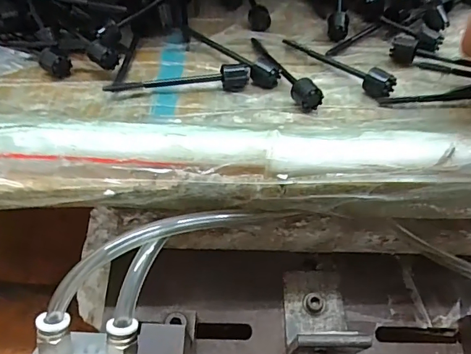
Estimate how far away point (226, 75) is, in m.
0.274
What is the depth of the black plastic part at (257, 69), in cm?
30.5
